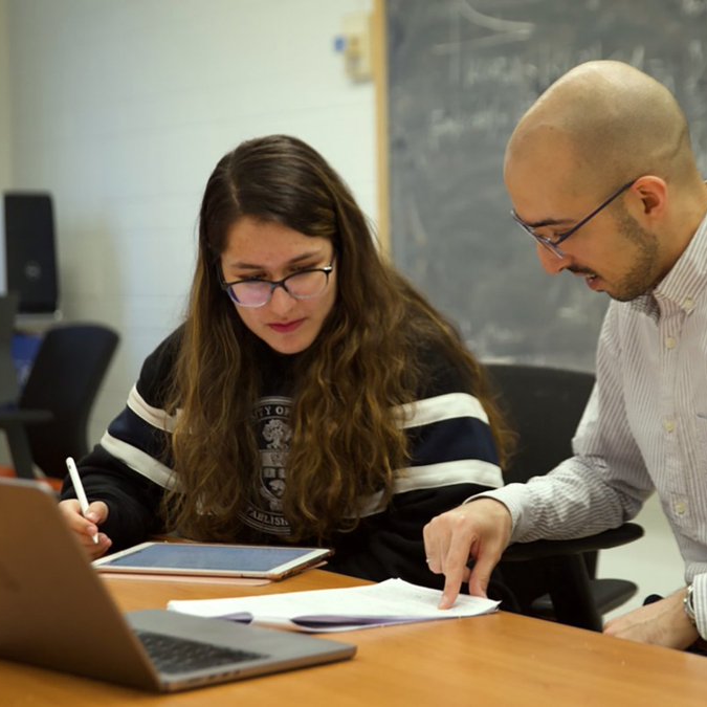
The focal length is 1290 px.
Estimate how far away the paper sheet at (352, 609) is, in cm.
127.4
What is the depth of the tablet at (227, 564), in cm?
151.3
